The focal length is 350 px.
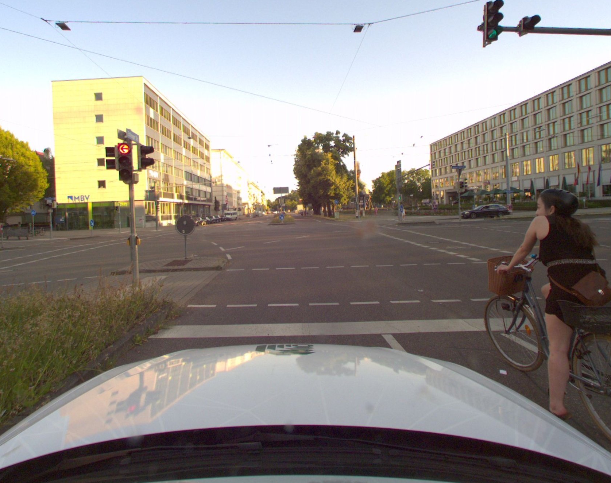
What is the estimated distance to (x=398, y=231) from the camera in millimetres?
21551

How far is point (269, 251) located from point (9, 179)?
4869cm

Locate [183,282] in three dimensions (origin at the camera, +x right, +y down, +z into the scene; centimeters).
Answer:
(-277, 92, 791)

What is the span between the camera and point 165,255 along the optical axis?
1378 centimetres

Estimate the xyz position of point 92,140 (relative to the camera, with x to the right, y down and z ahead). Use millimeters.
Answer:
(-32266, -14915, 50171)

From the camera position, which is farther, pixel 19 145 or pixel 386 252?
pixel 19 145

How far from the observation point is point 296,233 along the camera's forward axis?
2347 cm

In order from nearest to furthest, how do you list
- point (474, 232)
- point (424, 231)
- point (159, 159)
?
1. point (474, 232)
2. point (424, 231)
3. point (159, 159)

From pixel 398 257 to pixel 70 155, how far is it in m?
56.0

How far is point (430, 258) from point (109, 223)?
51.4m

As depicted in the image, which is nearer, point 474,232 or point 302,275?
point 302,275

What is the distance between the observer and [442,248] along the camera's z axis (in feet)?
45.1

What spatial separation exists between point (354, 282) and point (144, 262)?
7.17 metres

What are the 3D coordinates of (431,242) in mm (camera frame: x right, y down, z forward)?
(5402, 6, 15847)

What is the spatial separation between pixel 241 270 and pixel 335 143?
59249 millimetres

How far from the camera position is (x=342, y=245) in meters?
15.5

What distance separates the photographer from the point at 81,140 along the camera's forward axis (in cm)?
5009

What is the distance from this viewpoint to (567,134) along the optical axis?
68.5 metres

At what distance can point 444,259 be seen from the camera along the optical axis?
11.3m

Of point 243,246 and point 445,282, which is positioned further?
point 243,246

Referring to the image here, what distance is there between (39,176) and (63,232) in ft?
40.3

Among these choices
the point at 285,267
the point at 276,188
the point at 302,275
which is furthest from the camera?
the point at 276,188

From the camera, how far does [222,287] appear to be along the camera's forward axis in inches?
291
